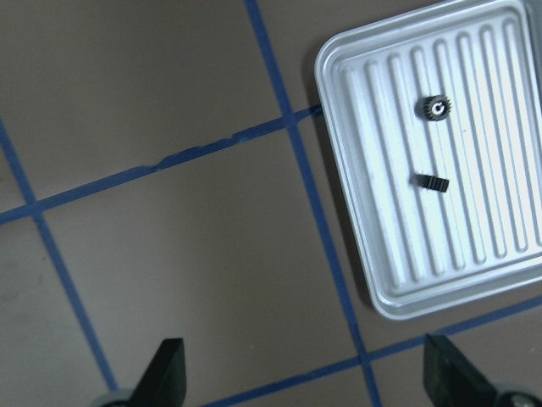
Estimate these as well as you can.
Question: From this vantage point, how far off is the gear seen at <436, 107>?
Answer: ~34.3 centimetres

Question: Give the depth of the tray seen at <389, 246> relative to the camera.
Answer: ~36.9 centimetres

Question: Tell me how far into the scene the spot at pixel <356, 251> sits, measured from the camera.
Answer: ~37.0 centimetres

